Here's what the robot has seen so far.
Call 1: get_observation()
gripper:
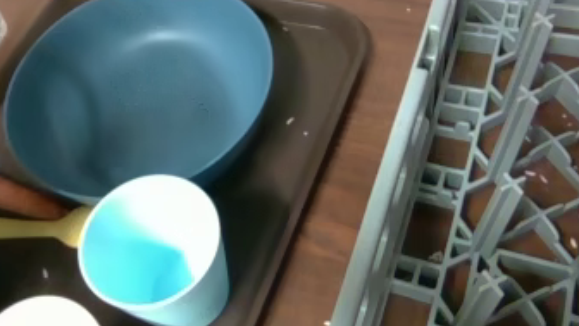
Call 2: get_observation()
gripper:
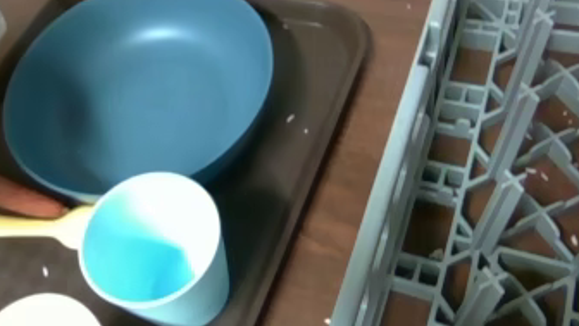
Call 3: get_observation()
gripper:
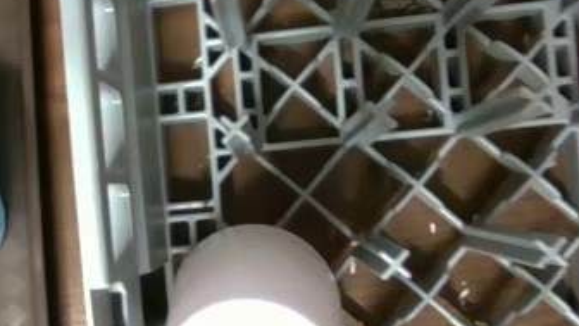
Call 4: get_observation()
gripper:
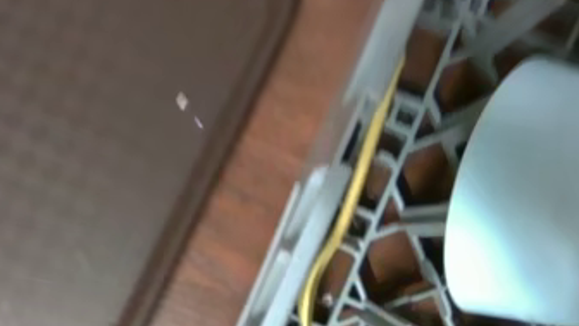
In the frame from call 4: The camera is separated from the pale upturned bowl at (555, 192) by twenty-two centimetres.
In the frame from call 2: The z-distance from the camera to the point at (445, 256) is thirty-four centimetres.
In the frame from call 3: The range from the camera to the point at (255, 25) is twenty-nine centimetres.
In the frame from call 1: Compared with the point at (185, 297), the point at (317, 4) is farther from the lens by nineteen centimetres.
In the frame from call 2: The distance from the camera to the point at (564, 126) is thirty-nine centimetres.
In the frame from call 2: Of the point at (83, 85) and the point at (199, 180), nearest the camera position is the point at (199, 180).
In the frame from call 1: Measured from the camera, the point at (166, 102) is forty-four centimetres away.
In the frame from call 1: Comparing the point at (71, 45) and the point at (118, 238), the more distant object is the point at (71, 45).
